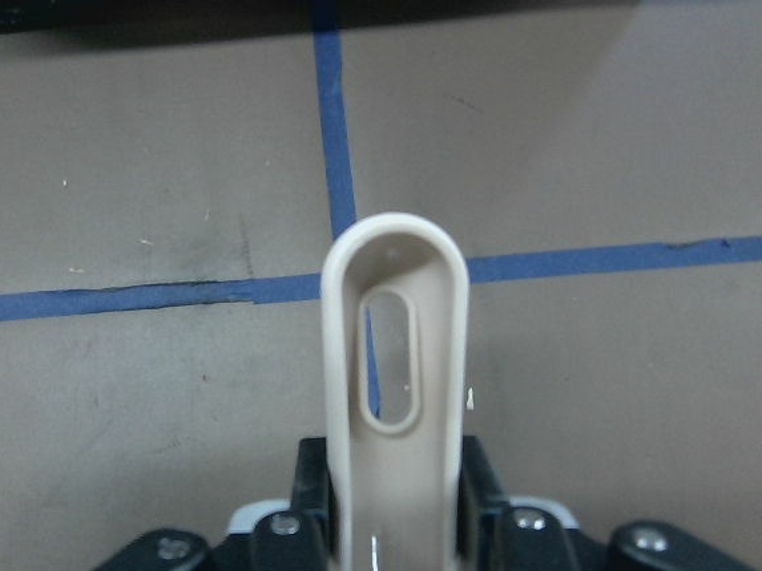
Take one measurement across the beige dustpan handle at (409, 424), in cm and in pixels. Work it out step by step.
Actual span: about 3.1 cm
Opposite edges: (327, 424), (460, 424)
Span in pixels = 460 - 327 = 133 px
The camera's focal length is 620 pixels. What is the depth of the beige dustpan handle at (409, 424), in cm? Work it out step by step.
Depth = focal length * actual span / span in pixels = 620 * 3.1 / 133 = 14.5 cm
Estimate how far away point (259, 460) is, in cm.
22.5
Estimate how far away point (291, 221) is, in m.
0.240
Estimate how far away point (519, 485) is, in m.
0.223
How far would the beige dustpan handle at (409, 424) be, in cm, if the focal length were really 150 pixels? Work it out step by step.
Depth = focal length * actual span / span in pixels = 150 * 3.1 / 133 = 3.5 cm
